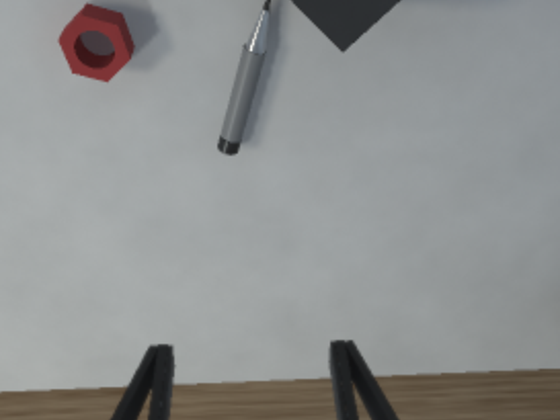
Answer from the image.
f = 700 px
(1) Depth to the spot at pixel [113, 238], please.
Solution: It's roughly 54.0 centimeters from the lens.
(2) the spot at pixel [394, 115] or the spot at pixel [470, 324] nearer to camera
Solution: That would be the spot at pixel [394, 115].
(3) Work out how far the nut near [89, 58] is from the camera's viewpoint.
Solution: I'd say 44.4 centimeters.
